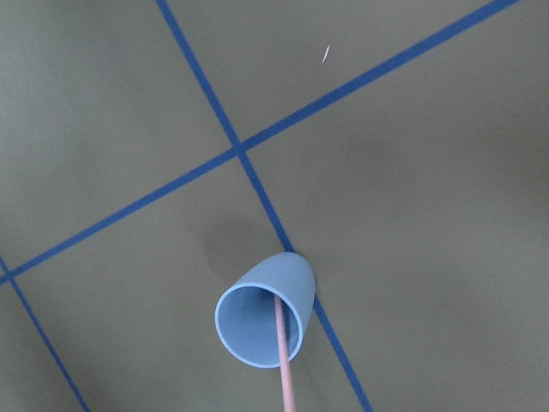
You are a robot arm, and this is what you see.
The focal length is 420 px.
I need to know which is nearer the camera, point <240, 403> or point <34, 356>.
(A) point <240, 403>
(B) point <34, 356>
A

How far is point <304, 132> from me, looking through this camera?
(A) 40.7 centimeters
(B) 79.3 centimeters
A

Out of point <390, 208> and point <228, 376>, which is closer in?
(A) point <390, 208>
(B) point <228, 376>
A

